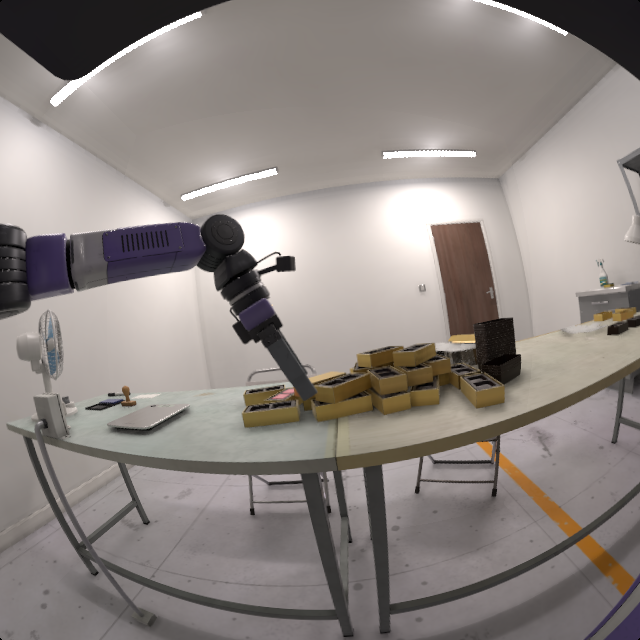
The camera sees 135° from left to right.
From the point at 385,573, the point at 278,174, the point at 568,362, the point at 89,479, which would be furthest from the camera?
the point at 278,174

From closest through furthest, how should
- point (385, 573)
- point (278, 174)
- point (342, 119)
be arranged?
point (385, 573) → point (342, 119) → point (278, 174)

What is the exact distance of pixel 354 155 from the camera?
8.445ft

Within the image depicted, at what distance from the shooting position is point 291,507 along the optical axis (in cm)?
120.4

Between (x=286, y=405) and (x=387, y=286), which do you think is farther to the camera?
(x=387, y=286)

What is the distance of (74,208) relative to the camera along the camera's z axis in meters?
1.369

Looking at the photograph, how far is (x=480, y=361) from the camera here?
63.5cm

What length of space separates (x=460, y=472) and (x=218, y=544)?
4.305 feet

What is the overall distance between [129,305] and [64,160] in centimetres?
144.2

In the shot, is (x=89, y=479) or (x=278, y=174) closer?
(x=89, y=479)

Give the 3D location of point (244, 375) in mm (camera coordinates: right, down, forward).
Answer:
(-973, 716, 3365)

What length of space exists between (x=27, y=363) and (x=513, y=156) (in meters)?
5.120

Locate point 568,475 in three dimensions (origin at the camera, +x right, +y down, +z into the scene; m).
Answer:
(1.244, 0.779, 0.787)

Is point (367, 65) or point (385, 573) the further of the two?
point (367, 65)

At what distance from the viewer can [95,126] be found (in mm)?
1192

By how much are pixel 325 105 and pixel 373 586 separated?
2.922 m

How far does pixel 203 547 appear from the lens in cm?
86.2

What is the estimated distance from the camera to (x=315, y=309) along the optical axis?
329.7 cm

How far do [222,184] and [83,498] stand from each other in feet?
10.494

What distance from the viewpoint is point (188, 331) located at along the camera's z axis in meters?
3.084

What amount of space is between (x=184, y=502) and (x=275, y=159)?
304.5cm

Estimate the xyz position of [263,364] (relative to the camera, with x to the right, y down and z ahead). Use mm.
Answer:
(-712, 561, 3345)

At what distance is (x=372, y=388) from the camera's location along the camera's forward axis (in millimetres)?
594
